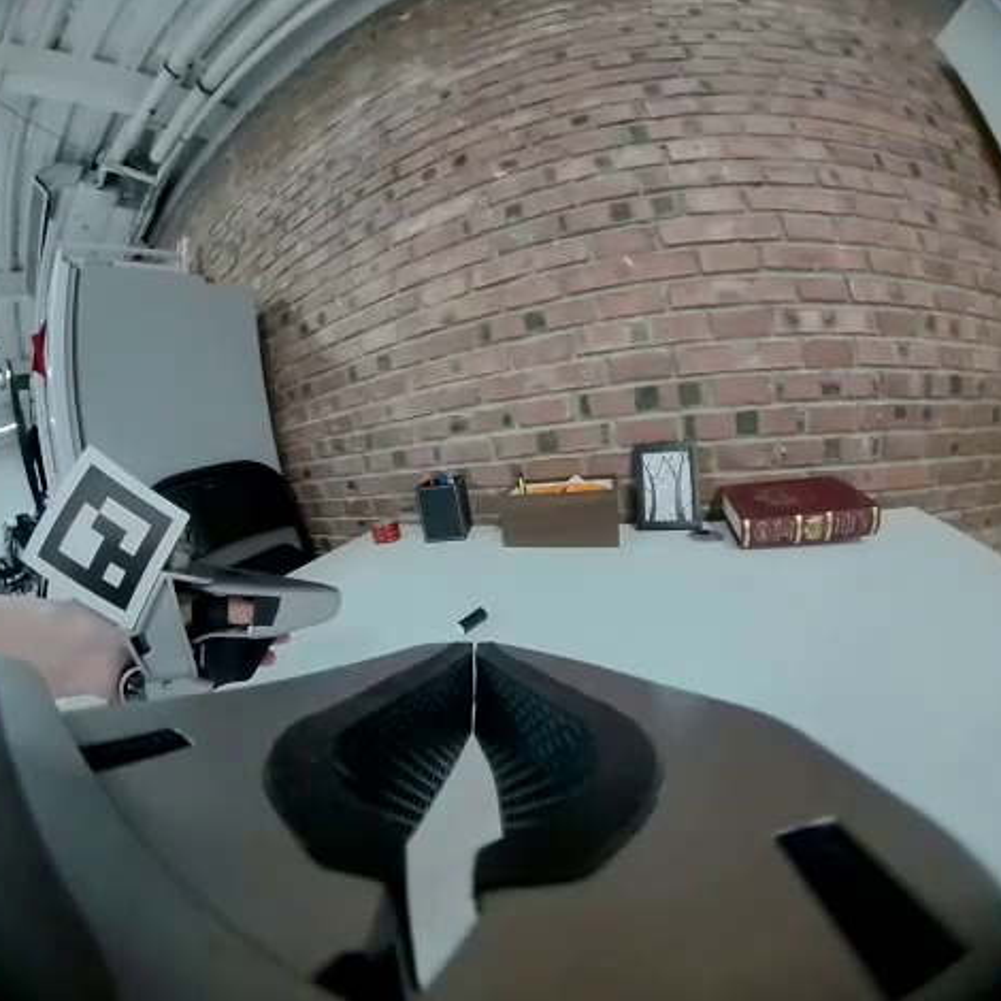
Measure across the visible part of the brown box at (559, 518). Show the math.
Actual size ≈ 19.4 cm
Endpoints: (501, 518), (618, 518)
Apparent size = 618 − 501 = 117 px
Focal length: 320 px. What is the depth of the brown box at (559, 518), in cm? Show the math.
Distance from the camera = focal length × actual size ÷ apparent size = 320 × 19.4 ÷ 117 = 53.1 cm
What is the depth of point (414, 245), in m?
0.62
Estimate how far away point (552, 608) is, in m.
0.37
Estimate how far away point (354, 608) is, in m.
0.43
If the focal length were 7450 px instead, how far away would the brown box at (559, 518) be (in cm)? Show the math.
Distance from the camera = focal length × actual size ÷ apparent size = 7450 × 19.4 ÷ 117 = 1235.3 cm
